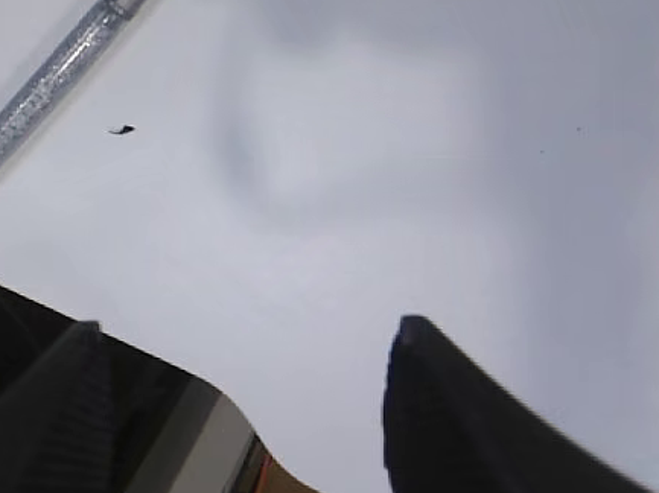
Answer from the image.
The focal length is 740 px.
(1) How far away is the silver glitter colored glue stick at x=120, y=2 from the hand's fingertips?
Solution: Looks like 199 mm.
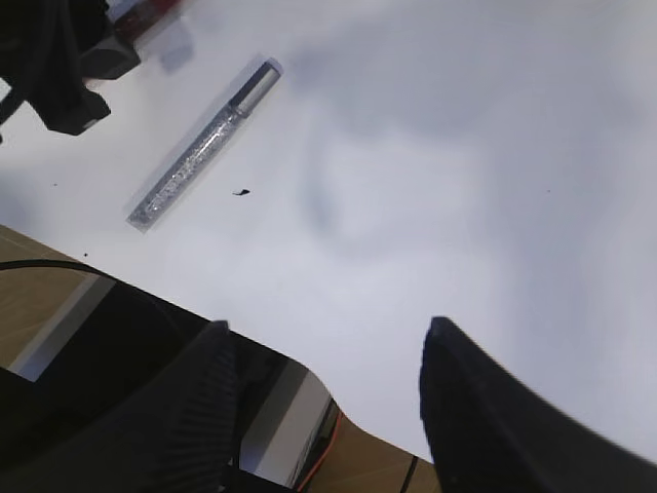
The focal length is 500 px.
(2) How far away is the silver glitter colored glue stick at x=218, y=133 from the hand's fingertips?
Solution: Looks like 201 mm.
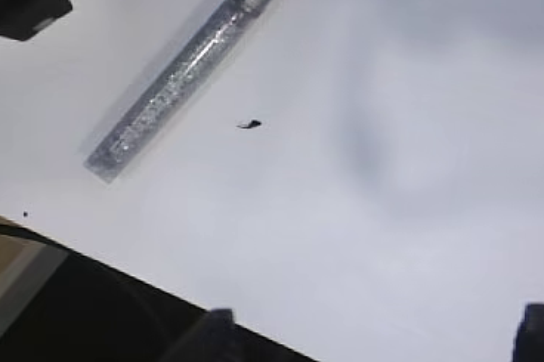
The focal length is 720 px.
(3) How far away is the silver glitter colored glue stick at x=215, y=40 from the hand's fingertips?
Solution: Looks like 202 mm.
